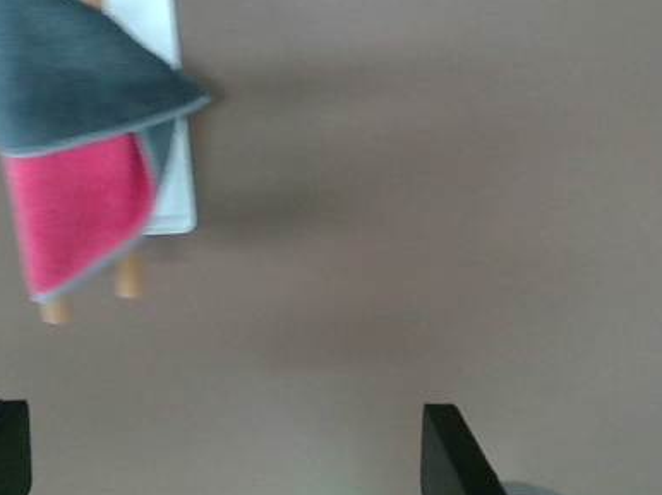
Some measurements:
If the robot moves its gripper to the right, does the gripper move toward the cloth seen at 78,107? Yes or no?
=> No
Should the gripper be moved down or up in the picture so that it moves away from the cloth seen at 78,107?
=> Down
